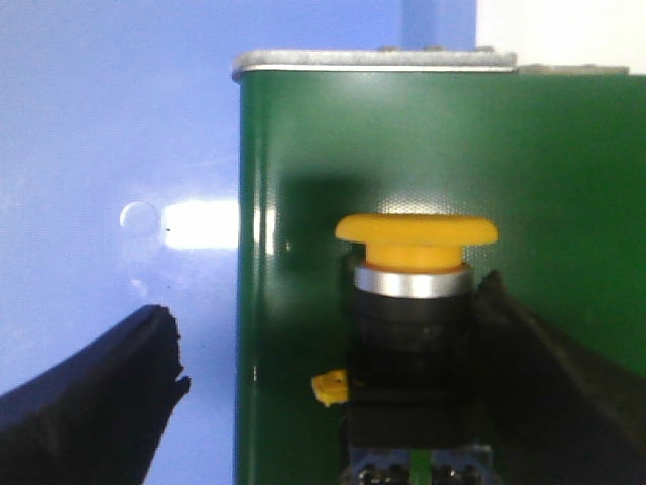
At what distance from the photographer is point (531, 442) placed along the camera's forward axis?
0.09 metres

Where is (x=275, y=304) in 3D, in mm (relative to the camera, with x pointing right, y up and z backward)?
(-14, -25, -145)

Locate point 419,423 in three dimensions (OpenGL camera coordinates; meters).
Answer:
(0.019, -0.040, -0.098)

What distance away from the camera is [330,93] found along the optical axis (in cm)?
14.2

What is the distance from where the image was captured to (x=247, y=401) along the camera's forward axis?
0.475ft

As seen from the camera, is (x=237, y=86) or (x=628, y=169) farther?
(x=237, y=86)

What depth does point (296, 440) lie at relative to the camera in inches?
5.64

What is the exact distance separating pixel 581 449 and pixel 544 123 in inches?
3.68

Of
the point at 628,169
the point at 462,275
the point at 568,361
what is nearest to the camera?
the point at 568,361

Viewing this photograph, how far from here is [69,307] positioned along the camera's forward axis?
20.9cm

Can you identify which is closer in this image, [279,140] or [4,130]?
[279,140]

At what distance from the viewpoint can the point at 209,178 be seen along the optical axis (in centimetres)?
20.9

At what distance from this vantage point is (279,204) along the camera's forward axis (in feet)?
0.47

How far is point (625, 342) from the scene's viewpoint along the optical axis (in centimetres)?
14.1

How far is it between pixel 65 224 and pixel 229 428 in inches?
4.32

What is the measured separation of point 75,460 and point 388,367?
6.0cm

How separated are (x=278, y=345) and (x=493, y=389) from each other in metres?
0.06

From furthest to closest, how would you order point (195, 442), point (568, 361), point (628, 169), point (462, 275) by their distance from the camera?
point (195, 442) → point (628, 169) → point (462, 275) → point (568, 361)

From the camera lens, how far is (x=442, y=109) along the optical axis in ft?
0.47

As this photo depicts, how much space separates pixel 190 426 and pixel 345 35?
175mm

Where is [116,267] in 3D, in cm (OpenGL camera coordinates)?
(-8.7, -2.0, -20.9)

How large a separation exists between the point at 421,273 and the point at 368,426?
0.03 m

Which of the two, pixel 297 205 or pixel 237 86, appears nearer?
pixel 297 205
